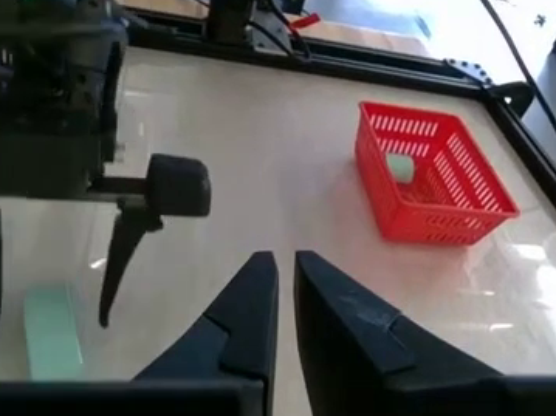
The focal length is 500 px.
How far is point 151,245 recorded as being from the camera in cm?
38.6

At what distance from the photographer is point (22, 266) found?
0.344 meters

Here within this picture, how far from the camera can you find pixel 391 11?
3.177 m

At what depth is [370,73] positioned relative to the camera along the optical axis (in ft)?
2.167

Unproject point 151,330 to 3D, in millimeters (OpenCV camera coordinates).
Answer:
(-85, 82, 335)

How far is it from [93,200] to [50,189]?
5.2 cm

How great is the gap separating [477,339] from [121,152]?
0.338 metres

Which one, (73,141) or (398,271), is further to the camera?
(398,271)

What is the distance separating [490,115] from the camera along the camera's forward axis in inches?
26.77

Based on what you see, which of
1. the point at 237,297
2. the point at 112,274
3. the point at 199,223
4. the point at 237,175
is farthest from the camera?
the point at 237,175

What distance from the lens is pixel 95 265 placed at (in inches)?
14.18

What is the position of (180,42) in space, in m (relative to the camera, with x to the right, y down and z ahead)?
(-0.121, -0.204, 0.609)

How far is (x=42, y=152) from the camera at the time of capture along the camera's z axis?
0.224 metres

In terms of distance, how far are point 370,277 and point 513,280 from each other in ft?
0.446

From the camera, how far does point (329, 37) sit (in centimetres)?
71.0

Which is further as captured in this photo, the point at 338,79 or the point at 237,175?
the point at 338,79

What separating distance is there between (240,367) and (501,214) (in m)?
0.411

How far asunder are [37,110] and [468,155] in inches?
15.96

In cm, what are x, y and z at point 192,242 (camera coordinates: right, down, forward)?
(-6.8, 2.7, 39.9)

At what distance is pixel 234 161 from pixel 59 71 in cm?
25.4

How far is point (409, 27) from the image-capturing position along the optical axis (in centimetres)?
305.7

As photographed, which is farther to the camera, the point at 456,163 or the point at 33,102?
the point at 456,163

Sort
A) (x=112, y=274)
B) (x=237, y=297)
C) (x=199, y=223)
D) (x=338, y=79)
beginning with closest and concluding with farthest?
(x=237, y=297) → (x=112, y=274) → (x=199, y=223) → (x=338, y=79)
